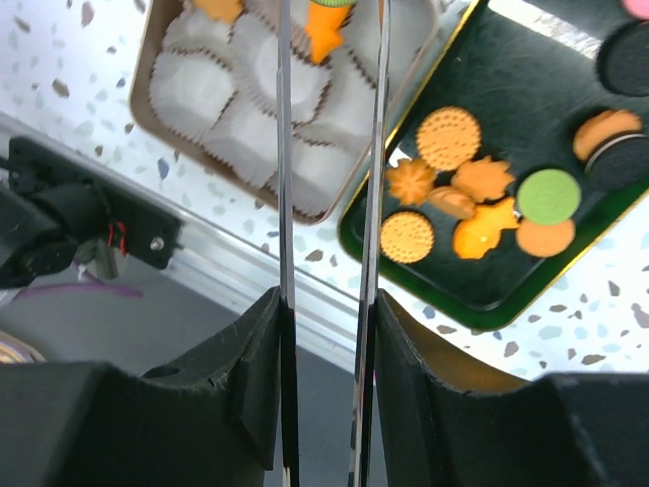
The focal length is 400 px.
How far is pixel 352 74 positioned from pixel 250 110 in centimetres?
9.3

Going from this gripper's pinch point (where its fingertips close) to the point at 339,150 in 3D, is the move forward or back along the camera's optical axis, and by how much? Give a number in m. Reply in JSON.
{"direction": "forward", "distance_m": 0.183}

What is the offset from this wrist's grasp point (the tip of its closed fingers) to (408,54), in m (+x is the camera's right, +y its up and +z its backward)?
(0.054, 0.155, -0.129)

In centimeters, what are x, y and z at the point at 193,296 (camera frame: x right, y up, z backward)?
(-16.0, -5.4, -45.9)

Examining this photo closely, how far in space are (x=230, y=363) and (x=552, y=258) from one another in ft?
1.09

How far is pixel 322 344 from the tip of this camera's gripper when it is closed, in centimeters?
30.8

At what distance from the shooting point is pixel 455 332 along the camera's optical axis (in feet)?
1.32

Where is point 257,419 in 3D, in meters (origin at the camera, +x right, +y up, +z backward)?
(-0.016, -0.037, -0.086)

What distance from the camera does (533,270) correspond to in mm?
351

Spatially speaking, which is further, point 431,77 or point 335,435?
point 335,435

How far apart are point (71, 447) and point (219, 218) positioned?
0.39 metres

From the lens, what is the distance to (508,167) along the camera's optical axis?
317 millimetres

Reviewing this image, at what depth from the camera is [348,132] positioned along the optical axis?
0.32 m

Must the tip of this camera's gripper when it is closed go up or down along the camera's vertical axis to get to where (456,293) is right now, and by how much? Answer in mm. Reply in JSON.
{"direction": "down", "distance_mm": 24}

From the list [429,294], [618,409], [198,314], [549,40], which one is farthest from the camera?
[198,314]

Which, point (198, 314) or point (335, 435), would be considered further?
point (335, 435)

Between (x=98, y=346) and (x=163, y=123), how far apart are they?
35.3cm

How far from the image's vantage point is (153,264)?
440 mm

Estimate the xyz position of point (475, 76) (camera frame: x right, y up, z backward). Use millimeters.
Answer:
(106, 129, -295)

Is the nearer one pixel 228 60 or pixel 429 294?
pixel 228 60

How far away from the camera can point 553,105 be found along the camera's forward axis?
29.2 cm

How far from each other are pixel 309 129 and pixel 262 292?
0.626 feet

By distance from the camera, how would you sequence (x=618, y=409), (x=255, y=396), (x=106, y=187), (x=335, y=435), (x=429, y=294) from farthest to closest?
(x=335, y=435) > (x=106, y=187) > (x=429, y=294) > (x=255, y=396) > (x=618, y=409)

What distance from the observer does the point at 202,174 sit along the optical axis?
15.38 inches

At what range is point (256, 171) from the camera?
1.144ft

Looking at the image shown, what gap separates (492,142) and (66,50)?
0.39 m

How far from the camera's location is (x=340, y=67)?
0.29 meters
